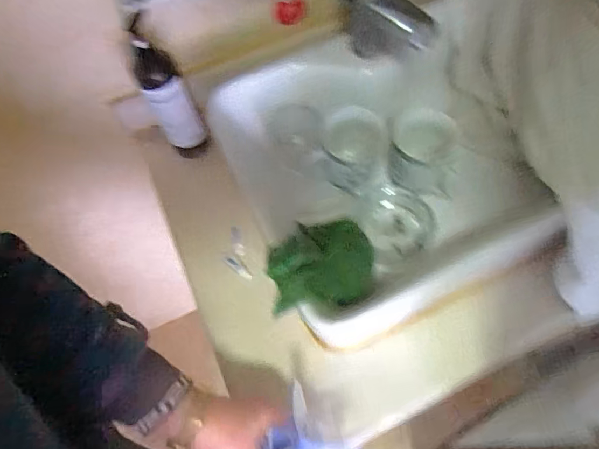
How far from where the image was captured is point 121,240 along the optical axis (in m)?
0.887

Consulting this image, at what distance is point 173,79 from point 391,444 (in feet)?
3.208

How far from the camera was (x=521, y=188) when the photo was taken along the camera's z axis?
0.554 meters

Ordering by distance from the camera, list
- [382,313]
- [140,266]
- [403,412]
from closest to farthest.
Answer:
[403,412] → [382,313] → [140,266]

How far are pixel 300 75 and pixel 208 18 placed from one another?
0.192 metres

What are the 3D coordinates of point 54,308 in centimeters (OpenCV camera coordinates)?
(-18.7, 6.4, 34.1)

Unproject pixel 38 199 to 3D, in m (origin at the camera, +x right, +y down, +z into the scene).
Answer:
(-0.425, -0.041, 0.731)

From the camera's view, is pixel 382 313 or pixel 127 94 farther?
pixel 127 94

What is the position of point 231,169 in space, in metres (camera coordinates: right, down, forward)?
(-0.088, -0.072, 0.571)

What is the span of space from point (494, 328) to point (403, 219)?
168 millimetres

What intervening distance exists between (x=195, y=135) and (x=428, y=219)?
343 mm

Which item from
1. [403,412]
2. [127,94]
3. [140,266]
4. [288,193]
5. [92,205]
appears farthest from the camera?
[140,266]

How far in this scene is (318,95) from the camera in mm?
549

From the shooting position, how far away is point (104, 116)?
66.3 centimetres

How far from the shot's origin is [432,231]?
518 mm

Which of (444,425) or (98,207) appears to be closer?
(98,207)

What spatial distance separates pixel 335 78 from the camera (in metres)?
0.548

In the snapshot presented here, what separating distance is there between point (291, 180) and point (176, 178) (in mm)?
254

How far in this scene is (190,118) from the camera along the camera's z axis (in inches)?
23.41

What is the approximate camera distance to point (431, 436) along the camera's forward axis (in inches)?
42.10

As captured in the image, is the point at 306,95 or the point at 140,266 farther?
the point at 140,266

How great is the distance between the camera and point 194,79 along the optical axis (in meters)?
0.679

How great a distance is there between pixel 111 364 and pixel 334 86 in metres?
0.396
